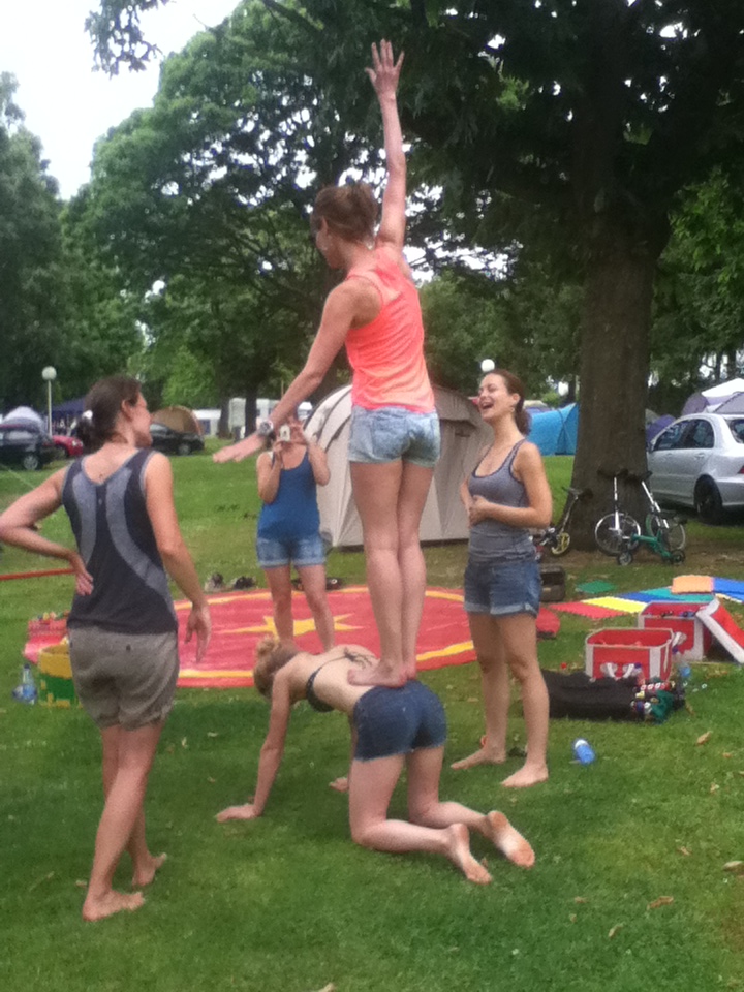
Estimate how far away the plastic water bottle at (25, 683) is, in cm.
722.3
